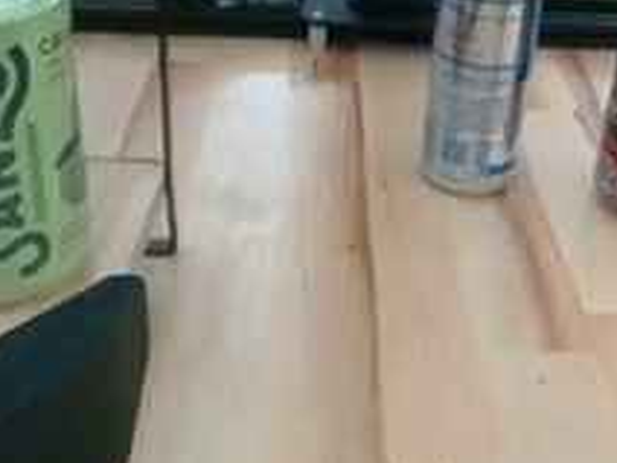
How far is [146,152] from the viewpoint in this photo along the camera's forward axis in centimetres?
52.8

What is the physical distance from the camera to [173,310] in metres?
0.416

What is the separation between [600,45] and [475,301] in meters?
0.330

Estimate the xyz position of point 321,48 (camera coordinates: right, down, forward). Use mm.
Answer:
(10, -129, 651)

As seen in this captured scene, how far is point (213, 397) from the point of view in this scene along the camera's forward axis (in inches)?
14.65

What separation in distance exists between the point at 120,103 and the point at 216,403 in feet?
0.875

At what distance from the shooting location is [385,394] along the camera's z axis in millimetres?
375

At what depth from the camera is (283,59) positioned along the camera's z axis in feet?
2.098

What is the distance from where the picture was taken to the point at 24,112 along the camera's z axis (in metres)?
0.308

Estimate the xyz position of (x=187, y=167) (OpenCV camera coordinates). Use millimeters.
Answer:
(-65, -36, 518)

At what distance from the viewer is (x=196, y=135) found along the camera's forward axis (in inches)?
21.63

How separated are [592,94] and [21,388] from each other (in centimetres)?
57.9

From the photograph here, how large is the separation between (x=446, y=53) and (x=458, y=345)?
0.153 meters

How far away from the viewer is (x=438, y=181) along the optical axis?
0.504 m

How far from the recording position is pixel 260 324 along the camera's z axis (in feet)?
1.338

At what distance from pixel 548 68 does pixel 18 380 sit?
60.7 cm

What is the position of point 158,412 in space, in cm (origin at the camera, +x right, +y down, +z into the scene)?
(-5.5, 6.7, 36.4)
